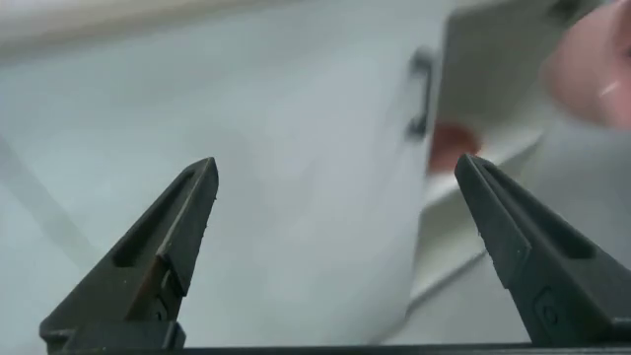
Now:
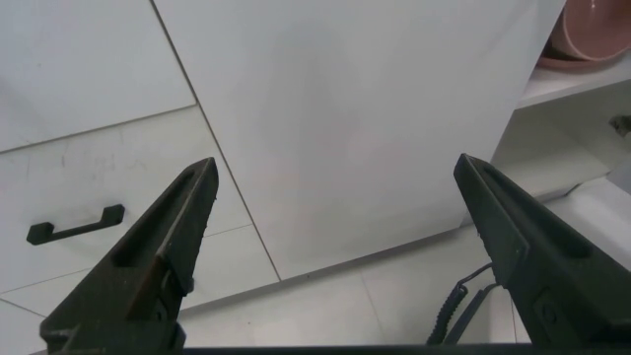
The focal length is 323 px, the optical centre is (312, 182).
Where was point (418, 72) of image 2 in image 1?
[334, 212]
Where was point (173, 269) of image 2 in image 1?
on the gripper
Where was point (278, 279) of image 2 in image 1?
out of view
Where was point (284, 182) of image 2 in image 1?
[229, 339]
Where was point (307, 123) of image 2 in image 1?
[242, 282]
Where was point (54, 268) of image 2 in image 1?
out of view
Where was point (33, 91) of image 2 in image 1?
out of view
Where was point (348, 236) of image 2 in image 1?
out of view
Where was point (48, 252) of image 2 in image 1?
out of view
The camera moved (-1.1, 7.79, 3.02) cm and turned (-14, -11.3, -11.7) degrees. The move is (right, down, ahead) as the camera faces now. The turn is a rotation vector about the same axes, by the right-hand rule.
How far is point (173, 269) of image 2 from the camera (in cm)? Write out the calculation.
Same point in image 1: it moves with the camera, so can't triangulate
Depth ≈ 8.6 cm
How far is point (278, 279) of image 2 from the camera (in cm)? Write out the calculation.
Same point in image 1: out of view, so can't triangulate
Depth ≈ 65.4 cm
